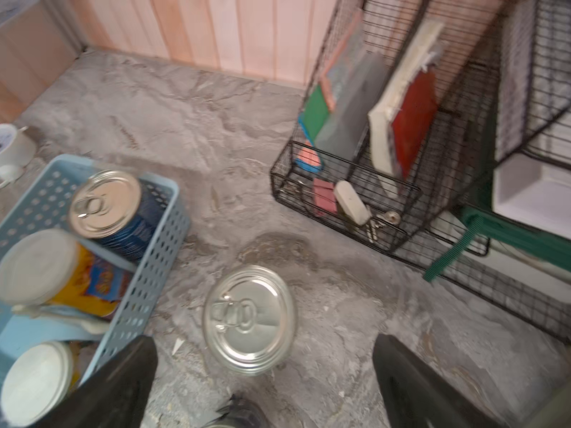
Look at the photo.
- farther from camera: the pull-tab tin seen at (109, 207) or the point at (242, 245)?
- The point at (242, 245) is the farther one.
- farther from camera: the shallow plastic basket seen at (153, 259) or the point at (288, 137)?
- The point at (288, 137) is the farther one.
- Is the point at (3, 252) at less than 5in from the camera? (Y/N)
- N.
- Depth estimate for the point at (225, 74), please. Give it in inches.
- 21.8in.
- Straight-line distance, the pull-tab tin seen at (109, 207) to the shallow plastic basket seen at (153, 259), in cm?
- The distance is about 7.6cm.
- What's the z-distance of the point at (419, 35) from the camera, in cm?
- The point at (419, 35) sits about 34.7cm away.
